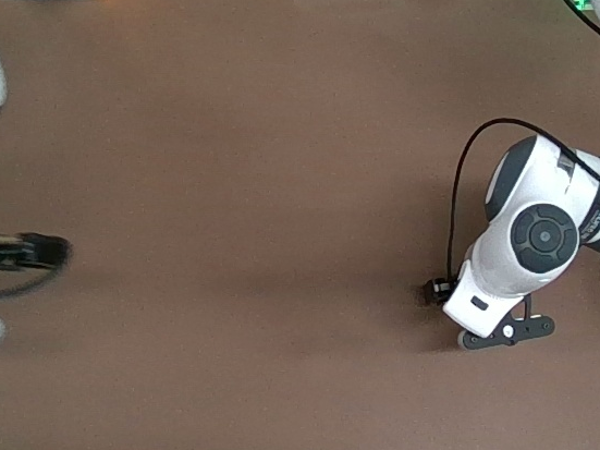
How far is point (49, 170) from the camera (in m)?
1.15
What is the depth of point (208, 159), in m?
1.16
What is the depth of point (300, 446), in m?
1.01
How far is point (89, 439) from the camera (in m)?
1.01
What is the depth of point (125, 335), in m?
1.06
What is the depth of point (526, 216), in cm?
71.5
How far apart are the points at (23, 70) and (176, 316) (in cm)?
51.8
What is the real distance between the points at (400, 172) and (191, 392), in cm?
47.2
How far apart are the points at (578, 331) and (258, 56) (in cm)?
69.0
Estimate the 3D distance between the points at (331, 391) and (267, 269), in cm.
21.1
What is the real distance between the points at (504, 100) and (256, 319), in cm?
54.9
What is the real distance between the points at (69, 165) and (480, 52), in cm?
71.2
